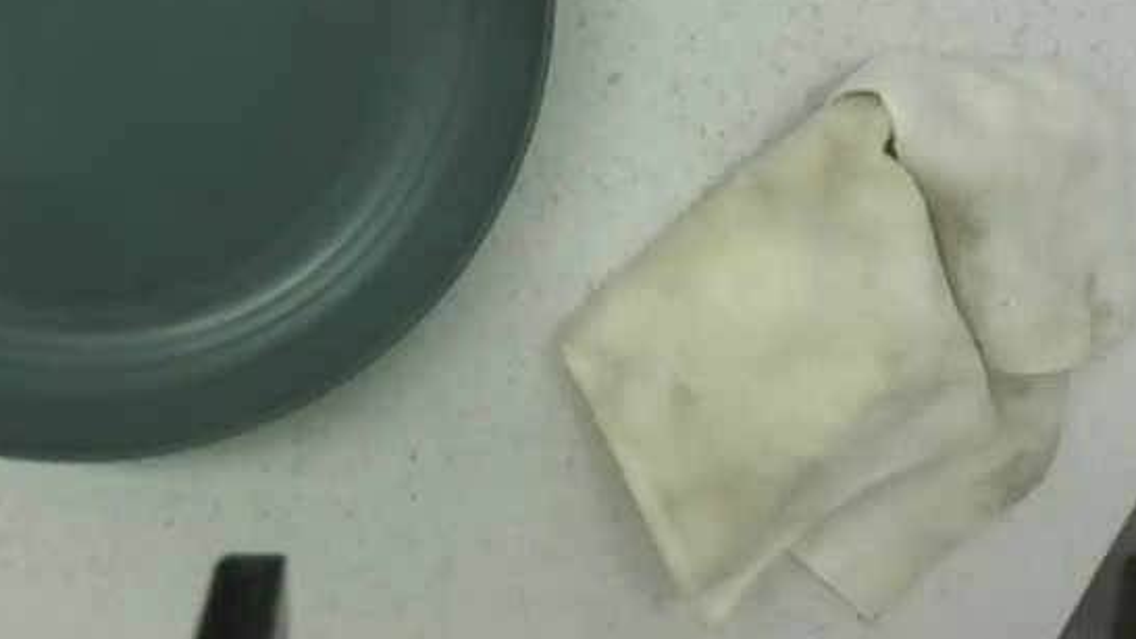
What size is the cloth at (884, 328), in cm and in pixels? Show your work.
True span ≈ 18.8 cm
Endpoints: (649, 527), (1116, 132)
Apparent span = √((1116 - 649)² + (527 - 132)²) = 612 px
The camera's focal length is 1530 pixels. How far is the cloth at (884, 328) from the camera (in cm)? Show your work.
Depth = focal length · true span / apparent span = 1530 · 18.8 / 612 = 47.0 cm
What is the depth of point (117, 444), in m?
0.456
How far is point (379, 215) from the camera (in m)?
0.451
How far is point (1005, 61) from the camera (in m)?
0.462
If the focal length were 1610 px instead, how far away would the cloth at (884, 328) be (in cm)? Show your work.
Depth = focal length · true span / apparent span = 1610 · 18.8 / 612 = 49.5 cm
